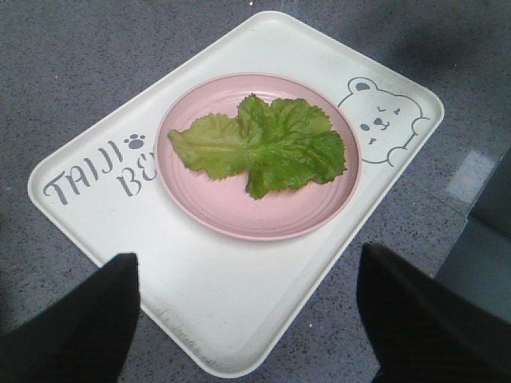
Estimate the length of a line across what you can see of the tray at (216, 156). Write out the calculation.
Actual size ≈ 26.9 cm
Opposite edges: (136, 96), (343, 250)
Size in pixels = √((343 - 136)² + (250 - 96)²) = 258 px
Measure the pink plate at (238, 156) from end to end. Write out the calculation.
Actual size ≈ 20.4 cm
Opposite edges: (156, 156), (360, 156)
Size in pixels = 360 - 156 = 204 px
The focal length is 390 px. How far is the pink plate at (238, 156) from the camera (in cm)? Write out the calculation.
Depth = focal length · actual size / size in pixels = 390 · 20.4 / 204 = 39.0 cm
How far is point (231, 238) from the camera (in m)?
0.355
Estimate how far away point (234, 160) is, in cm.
38.3
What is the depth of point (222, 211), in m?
0.370
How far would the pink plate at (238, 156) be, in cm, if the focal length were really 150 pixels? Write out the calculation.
Depth = focal length · actual size / size in pixels = 150 · 20.4 / 204 = 15.0 cm
